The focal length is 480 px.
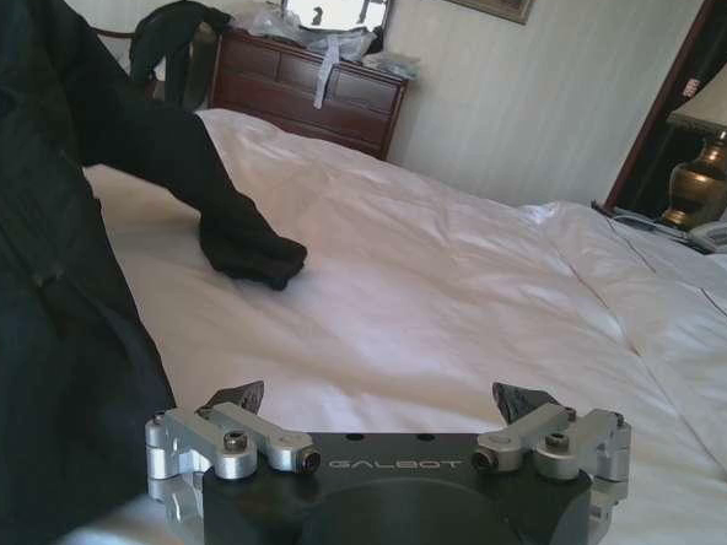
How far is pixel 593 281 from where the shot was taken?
0.932 metres

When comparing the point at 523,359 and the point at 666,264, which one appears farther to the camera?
the point at 666,264

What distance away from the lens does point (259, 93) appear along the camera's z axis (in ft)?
9.677

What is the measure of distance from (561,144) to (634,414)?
319.0 centimetres

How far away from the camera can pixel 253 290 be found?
0.558 m

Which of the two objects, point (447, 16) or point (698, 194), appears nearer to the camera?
point (698, 194)

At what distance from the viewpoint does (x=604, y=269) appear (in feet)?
3.119

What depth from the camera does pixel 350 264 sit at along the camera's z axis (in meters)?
0.686

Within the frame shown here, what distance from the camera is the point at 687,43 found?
2.998 meters

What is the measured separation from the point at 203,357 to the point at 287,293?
0.539ft

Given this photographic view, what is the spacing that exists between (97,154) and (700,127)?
7.581ft

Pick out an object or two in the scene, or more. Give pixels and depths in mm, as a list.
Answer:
- duvet (459,291): 715 mm

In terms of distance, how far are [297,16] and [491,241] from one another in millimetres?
2539

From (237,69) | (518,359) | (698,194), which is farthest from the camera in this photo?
(237,69)

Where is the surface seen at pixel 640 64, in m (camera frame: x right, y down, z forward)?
(1.783, -1.343, 3.123)

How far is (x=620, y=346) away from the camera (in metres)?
0.688

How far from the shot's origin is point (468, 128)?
3374 millimetres

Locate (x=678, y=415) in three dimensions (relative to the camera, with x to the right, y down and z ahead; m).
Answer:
(0.366, 0.166, 0.557)
